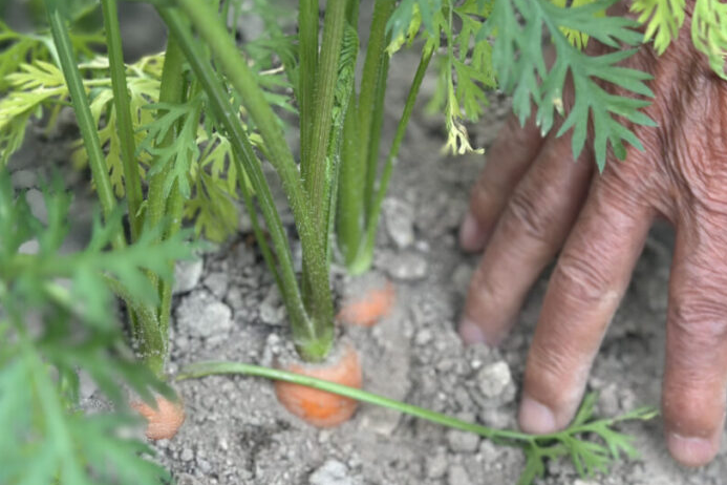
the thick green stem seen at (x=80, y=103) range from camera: 15 in.
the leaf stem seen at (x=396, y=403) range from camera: 16 in.
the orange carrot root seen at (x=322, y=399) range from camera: 17 in.
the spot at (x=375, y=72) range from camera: 16 in.
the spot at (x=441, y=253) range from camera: 19 in.
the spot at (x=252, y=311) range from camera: 17 in.
